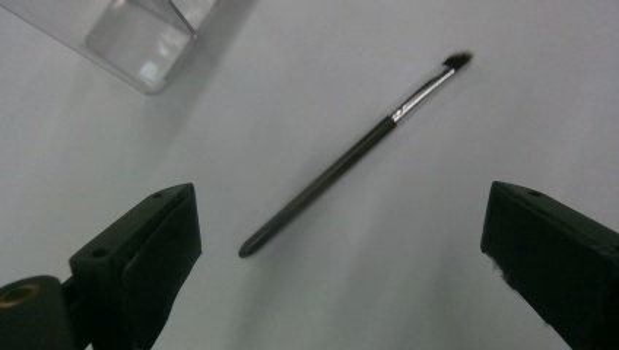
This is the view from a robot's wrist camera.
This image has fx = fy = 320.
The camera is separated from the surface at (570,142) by 15.9 centimeters.
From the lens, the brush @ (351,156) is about 16.4 centimeters away.
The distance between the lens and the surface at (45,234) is 17.1 centimeters.
